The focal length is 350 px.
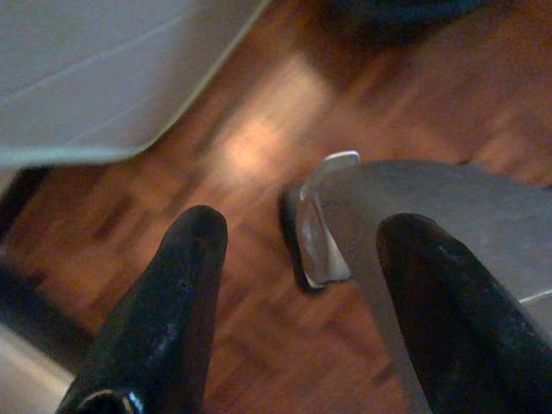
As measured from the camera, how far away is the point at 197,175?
636 mm

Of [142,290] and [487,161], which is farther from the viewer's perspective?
[487,161]

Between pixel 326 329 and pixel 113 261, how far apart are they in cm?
43.1

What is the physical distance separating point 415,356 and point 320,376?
0.68 m

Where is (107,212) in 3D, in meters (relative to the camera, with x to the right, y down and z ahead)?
(-0.322, 0.005, 0.655)

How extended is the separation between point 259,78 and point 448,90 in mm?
328

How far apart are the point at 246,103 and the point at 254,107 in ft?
0.06

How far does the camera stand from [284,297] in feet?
2.17

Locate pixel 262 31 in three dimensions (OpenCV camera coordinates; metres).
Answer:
(-0.026, -0.303, 0.587)

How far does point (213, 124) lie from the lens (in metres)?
0.62

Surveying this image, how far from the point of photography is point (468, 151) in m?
0.61

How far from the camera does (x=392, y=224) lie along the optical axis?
0.316ft

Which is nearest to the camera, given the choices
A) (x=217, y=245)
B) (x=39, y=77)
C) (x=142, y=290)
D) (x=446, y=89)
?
(x=142, y=290)

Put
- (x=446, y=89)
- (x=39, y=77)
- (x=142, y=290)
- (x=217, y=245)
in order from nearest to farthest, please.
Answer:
(x=142, y=290)
(x=217, y=245)
(x=39, y=77)
(x=446, y=89)

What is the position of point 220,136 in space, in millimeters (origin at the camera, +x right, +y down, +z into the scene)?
(-103, -130, 622)

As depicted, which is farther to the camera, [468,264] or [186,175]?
[186,175]

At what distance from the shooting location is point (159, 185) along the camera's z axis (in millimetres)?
640

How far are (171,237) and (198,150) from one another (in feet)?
1.88

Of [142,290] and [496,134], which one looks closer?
[142,290]

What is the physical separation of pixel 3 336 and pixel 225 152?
1.546 feet

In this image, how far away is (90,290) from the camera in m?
0.69

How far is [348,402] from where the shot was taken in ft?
2.28

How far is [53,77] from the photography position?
0.927 ft
